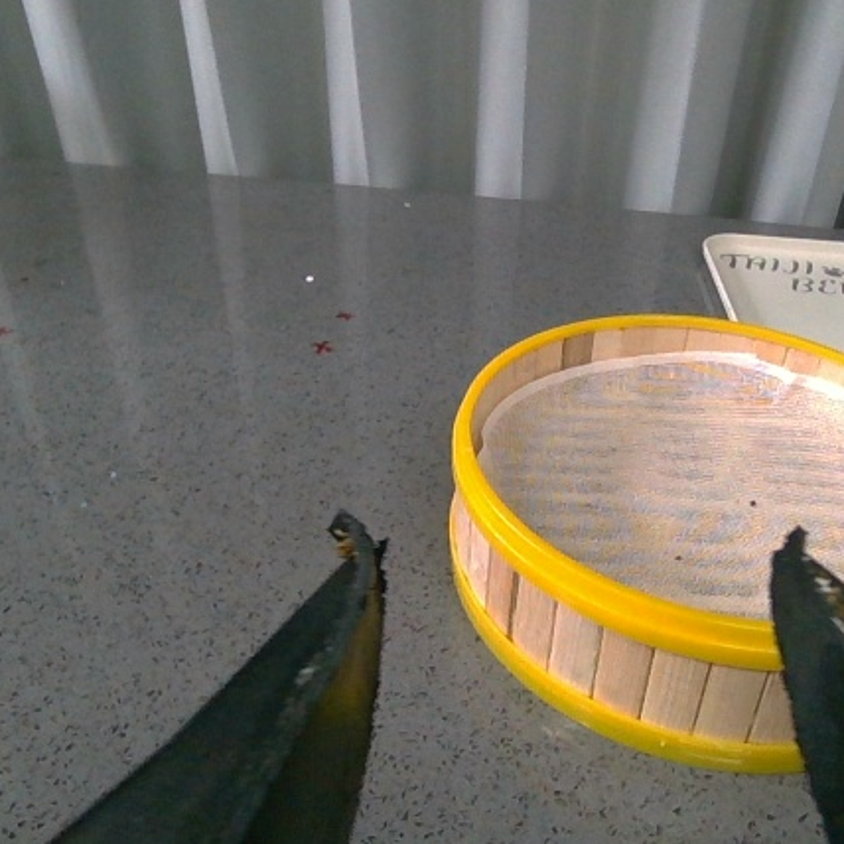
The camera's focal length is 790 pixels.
Prompt: Sideways, where's the yellow-rimmed wooden steamer basket at (653, 663) compared to the fingertips?
Response: Right 4.1 cm

Prompt: What distance is the yellow-rimmed wooden steamer basket at (653, 663) from the camera at?
Response: 24.9 cm

Prompt: vertical offset of the yellow-rimmed wooden steamer basket at (653, 663) from the tool axis in the gripper's frame?
Response: Down 12.5 cm

